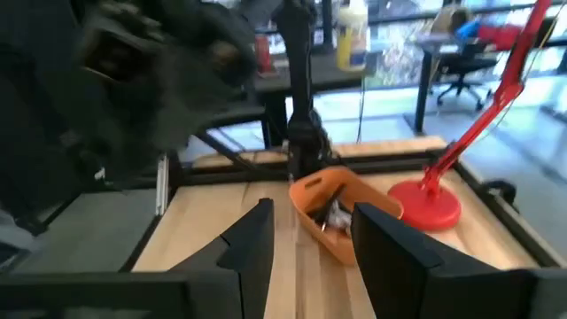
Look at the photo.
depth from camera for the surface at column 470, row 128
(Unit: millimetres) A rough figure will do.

approx. 552 mm

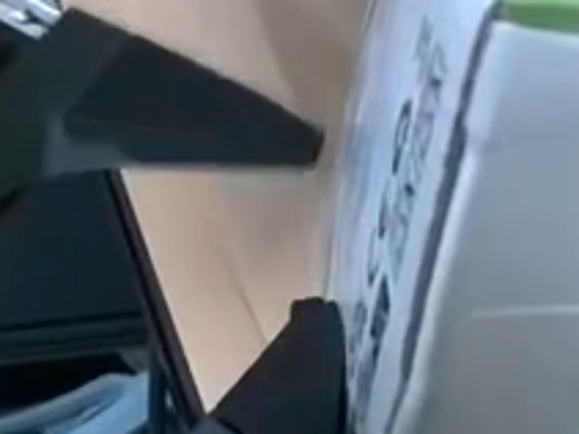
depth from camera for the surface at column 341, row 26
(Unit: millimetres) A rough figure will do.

approx. 183 mm

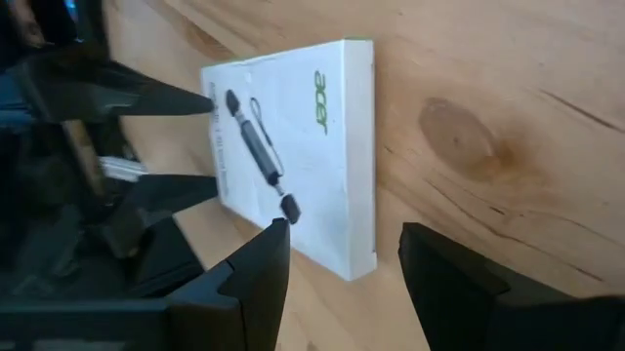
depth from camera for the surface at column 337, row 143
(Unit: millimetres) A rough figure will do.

approx. 105 mm

